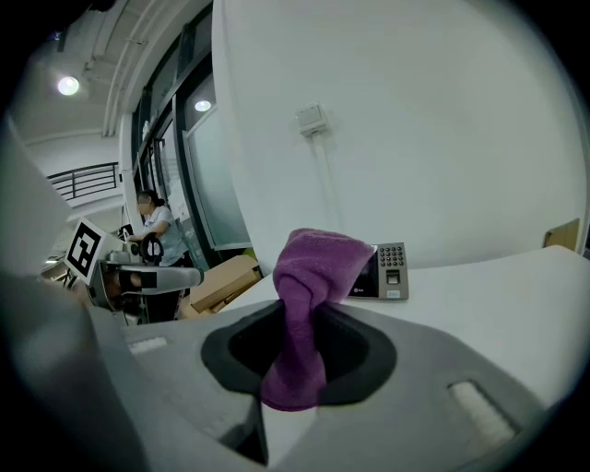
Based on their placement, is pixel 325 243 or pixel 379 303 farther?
pixel 379 303

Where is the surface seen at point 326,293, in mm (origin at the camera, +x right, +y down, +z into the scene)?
(23, 46, 100)

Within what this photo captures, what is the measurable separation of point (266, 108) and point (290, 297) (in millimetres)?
619

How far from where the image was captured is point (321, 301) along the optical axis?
97 mm

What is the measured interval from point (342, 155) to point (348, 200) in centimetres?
14.4

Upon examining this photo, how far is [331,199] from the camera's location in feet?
1.449

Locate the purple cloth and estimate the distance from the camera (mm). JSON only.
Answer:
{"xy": [317, 262], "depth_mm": 99}

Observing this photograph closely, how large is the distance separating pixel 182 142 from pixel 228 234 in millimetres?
1102

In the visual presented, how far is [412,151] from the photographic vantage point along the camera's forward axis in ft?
0.988

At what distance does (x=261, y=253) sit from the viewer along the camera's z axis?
23.08 inches

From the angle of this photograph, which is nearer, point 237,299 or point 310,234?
point 310,234

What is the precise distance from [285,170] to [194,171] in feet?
4.191

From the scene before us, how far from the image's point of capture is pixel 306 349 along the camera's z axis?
0.285 ft

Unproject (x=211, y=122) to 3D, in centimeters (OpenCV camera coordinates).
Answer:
(-74.2, -97.5, 91.1)

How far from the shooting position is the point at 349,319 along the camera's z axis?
0.073m

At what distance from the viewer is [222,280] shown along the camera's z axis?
0.496 metres

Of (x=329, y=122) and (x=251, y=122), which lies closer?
(x=329, y=122)

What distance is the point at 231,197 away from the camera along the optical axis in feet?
3.460
